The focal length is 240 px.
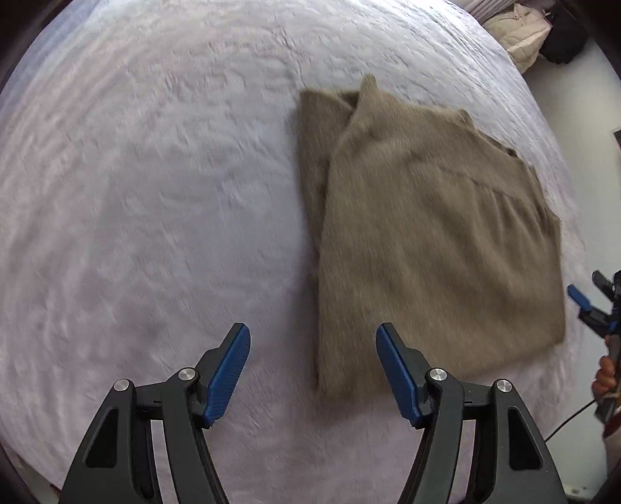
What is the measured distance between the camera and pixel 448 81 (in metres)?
0.237

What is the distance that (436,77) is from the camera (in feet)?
0.764

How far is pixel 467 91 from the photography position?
0.245m

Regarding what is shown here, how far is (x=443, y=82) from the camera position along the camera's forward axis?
0.235 m
